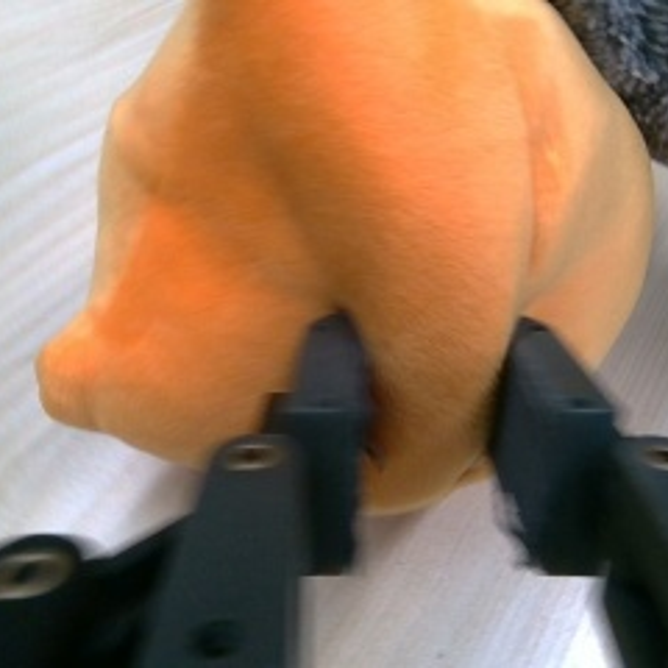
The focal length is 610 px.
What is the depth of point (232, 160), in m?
0.092
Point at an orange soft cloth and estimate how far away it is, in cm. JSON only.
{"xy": [374, 157], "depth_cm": 8.4}
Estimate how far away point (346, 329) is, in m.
0.094
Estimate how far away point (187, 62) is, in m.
0.090
